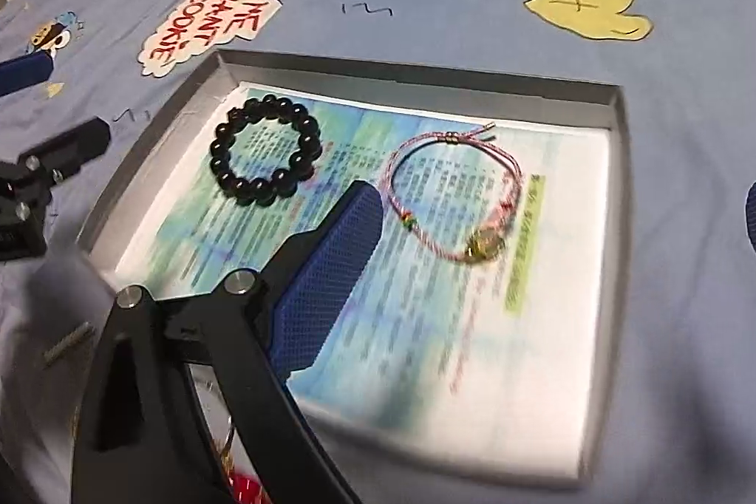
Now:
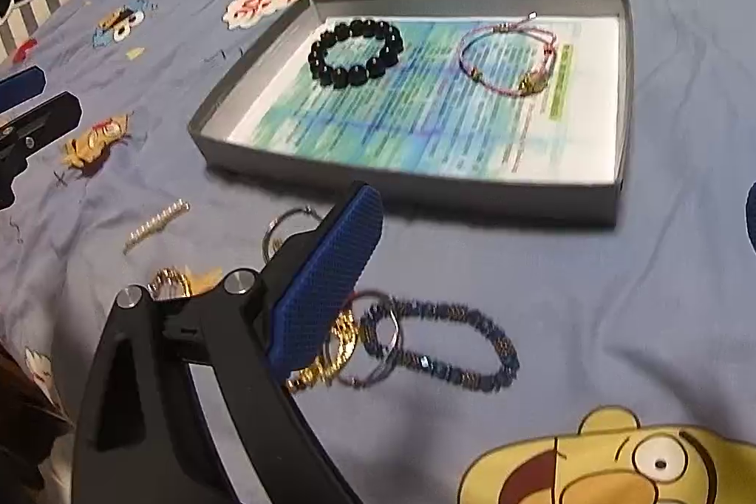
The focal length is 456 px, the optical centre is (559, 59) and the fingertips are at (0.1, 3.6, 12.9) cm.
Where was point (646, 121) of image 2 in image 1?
[641, 321]
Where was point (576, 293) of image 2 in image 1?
out of view
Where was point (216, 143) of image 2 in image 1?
[108, 267]
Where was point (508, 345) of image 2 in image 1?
out of view
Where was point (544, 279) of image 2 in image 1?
out of view
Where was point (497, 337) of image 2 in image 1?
out of view
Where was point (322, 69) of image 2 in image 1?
[223, 173]
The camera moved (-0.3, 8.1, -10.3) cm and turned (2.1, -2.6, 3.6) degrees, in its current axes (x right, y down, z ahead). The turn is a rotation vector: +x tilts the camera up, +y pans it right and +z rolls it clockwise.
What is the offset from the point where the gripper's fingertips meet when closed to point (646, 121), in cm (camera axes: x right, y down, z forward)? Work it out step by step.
Same point in image 1: (641, 321)
Lens distortion: too large to triangulate
Depth ≈ 27.0 cm
Right of the camera = (x − centre x) × depth / focal length = (646 − 559) × 27.0 / 456 = 5.2 cm
Down from the camera = (y − centre y) × depth / focal length = (121 − 59) × 27.0 / 456 = 3.7 cm
Offset = (right, down, depth) − fingertips = (5.2, 3.7, 27.0) − (0.1, 3.6, 12.9) = (5.1, 0.1, 14.1) cm
Between the fingers? no
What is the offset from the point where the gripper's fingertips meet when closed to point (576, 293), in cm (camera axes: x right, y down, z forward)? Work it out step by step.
Same point in image 1: out of view, so can't triangulate
Depth ≈ 18.6 cm
Right of the camera ≈ 0.7 cm
Down from the camera ≈ 10.6 cm
Offset = (right, down, depth) − fingertips = (0.7, 10.6, 18.6) − (0.1, 3.6, 12.9) = (0.6, 7.0, 5.7) cm
Between the fingers? no
